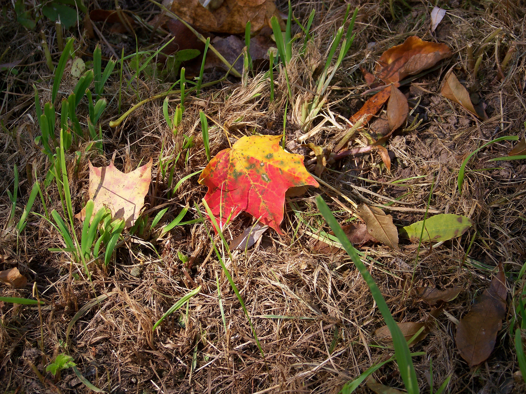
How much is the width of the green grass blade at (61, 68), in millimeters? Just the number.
5
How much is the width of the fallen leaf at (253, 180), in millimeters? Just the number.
78
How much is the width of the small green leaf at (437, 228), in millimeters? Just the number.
20
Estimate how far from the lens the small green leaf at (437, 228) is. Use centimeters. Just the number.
31
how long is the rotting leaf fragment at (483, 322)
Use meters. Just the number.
0.07
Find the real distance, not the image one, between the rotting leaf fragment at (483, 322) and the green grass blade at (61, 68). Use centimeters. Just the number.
35
